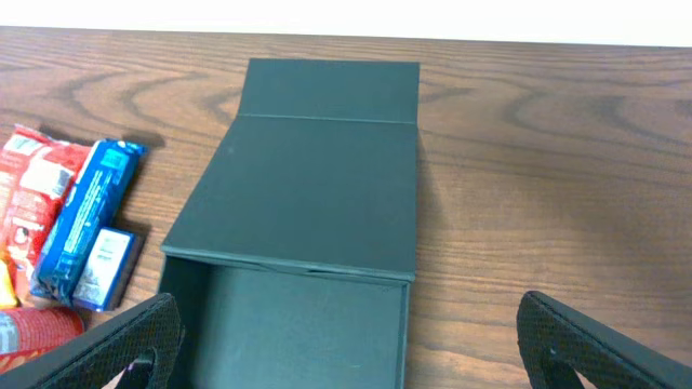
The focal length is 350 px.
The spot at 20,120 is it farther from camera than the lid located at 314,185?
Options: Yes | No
Yes

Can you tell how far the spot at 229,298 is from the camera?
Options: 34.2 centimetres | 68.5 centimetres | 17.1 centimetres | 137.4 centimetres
34.2 centimetres

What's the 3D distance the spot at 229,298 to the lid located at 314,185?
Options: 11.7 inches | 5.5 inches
5.5 inches

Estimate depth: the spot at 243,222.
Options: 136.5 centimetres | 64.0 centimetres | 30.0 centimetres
30.0 centimetres

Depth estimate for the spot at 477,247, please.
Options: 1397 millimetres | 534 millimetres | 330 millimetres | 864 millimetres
330 millimetres

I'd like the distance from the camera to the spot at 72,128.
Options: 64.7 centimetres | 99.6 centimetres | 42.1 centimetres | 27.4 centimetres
42.1 centimetres

